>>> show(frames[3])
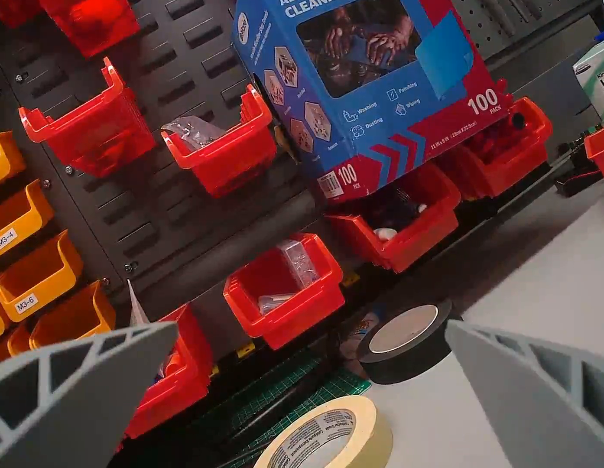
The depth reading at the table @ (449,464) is 9.9 inches.
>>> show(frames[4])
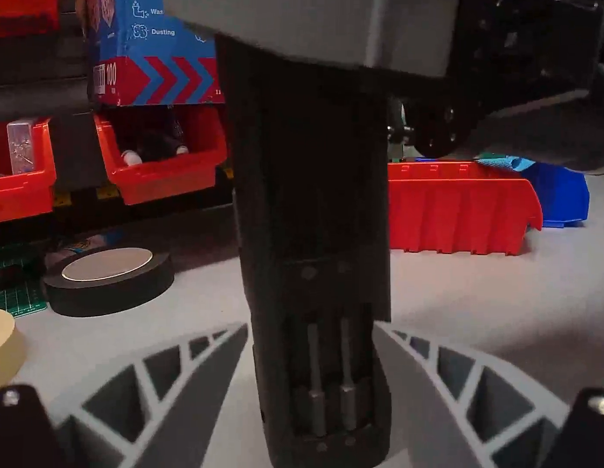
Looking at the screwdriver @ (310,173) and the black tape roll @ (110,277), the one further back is the black tape roll.
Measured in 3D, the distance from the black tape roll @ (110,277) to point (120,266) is 1.0 inches.
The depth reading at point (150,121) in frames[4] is 15.4 inches.
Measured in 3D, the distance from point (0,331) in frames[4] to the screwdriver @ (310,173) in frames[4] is 10.0 inches.
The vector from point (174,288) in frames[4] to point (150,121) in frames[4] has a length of 6.3 inches.
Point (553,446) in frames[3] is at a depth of 2.6 inches.
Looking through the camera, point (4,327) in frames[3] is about 17.6 inches away.
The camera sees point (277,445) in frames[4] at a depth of 6.8 inches.
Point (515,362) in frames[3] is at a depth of 3.0 inches.
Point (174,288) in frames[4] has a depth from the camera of 14.6 inches.
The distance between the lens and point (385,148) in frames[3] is 14.7 inches.
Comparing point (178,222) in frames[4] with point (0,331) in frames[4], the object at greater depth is point (178,222) in frames[4].
